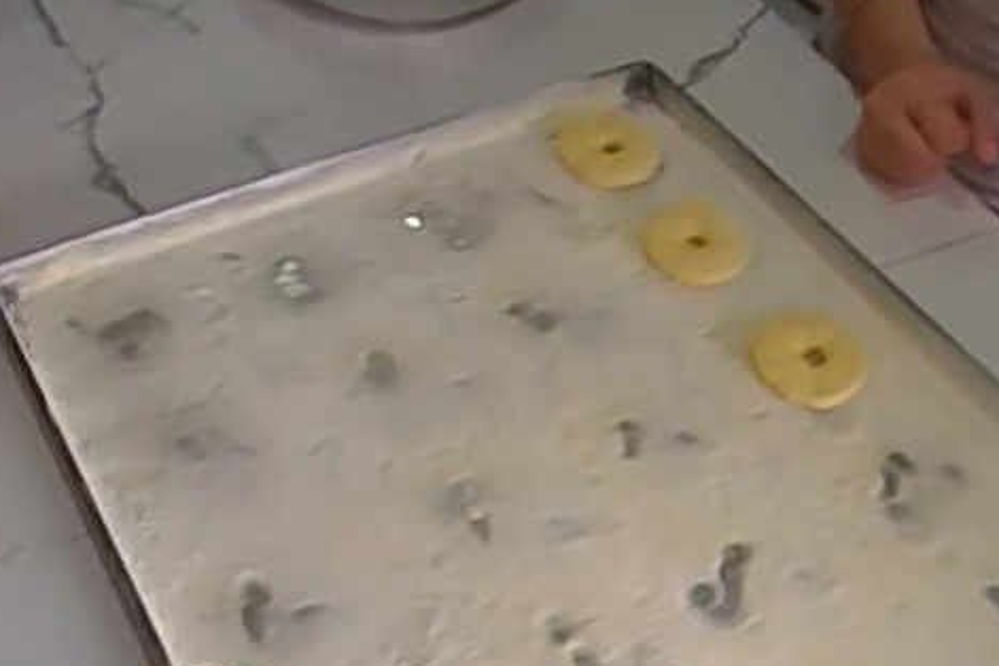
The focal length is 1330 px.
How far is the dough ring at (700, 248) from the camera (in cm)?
73.8
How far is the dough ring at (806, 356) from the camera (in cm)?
68.6
